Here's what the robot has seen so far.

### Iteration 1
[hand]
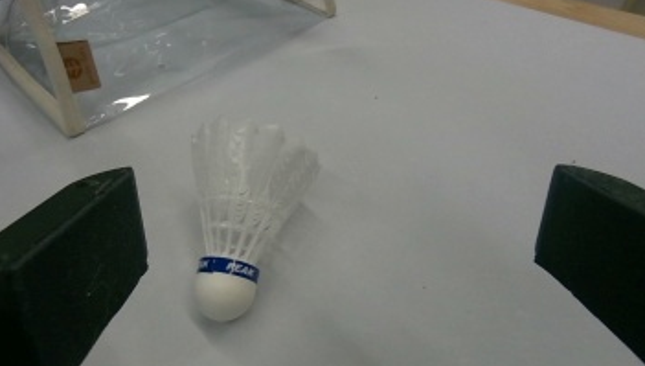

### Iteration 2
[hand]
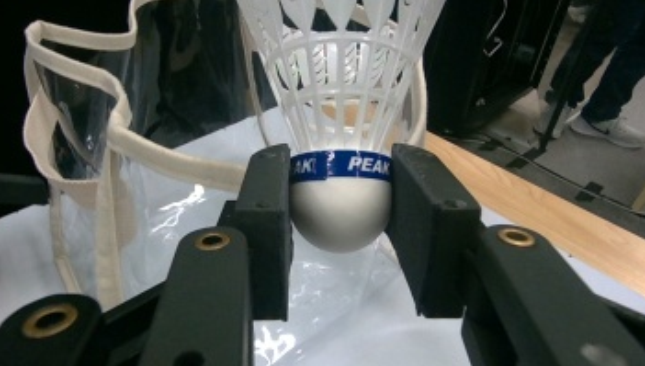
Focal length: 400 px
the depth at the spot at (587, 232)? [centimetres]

42.5

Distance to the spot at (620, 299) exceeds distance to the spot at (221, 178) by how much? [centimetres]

20.2

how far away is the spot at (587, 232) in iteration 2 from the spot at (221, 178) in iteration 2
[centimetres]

42.9

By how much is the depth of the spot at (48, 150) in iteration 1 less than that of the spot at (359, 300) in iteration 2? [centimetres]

8.0

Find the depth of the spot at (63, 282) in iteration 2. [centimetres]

33.7

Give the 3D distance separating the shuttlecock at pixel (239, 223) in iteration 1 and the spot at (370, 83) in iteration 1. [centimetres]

17.0

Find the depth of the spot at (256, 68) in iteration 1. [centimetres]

31.2

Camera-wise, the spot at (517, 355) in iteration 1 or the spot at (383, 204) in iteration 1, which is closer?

spot at (517, 355) in iteration 1

